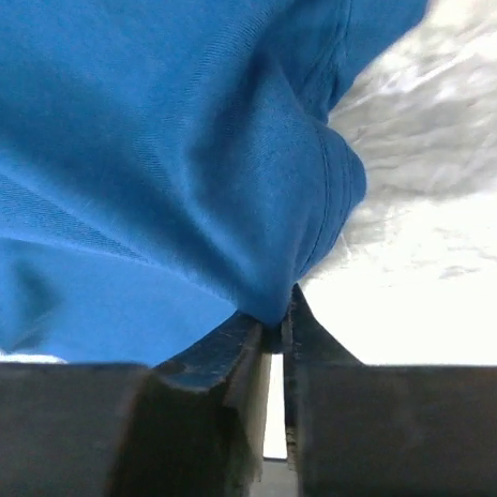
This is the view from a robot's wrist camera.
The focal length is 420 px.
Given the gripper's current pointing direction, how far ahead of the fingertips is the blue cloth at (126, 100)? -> Roughly 0.051m.
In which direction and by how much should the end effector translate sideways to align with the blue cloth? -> Something like 0.054m left.
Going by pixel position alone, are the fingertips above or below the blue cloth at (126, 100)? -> In the photo, the fingertips are below the blue cloth at (126, 100).
